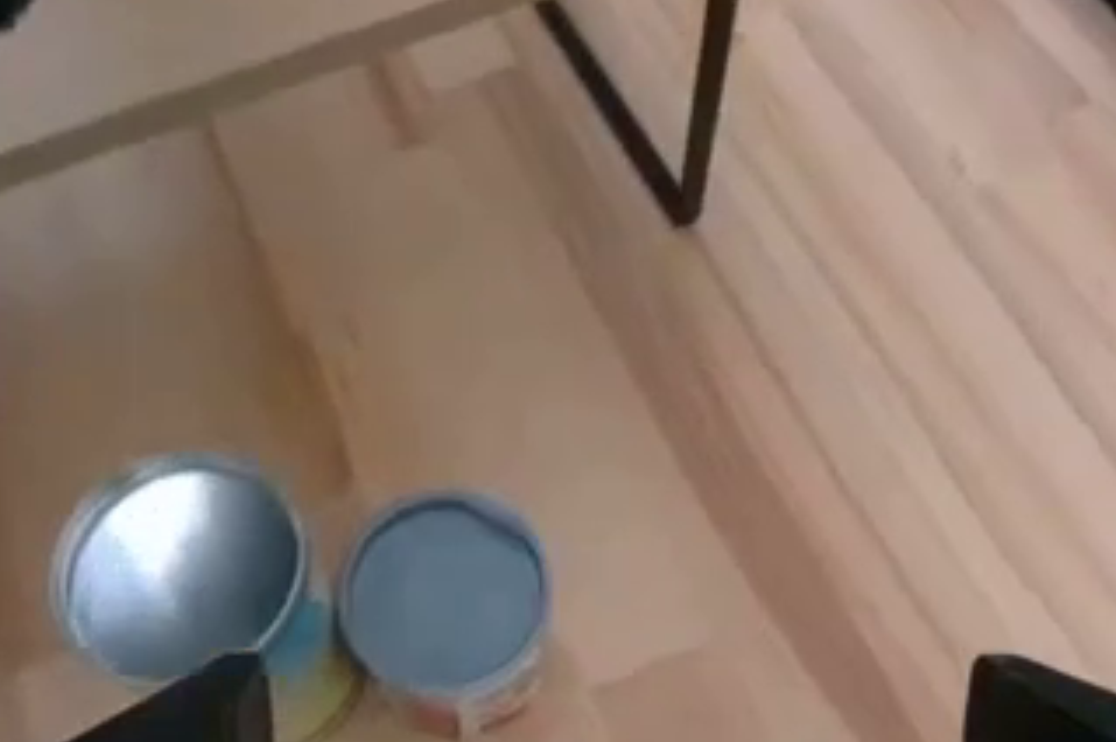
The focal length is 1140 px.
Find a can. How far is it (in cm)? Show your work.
Pixel: (183, 582)
Endpoints: (67, 522), (337, 638)
Size in pixels = √((337 − 67)² + (638 − 522)²) = 294 px
True size ≈ 8.2 cm
Distance = focal length × true size / size in pixels = 1140 × 8.2 / 294 = 31.8 cm
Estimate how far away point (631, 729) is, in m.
0.375
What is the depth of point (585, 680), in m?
0.382
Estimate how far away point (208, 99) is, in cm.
31.0
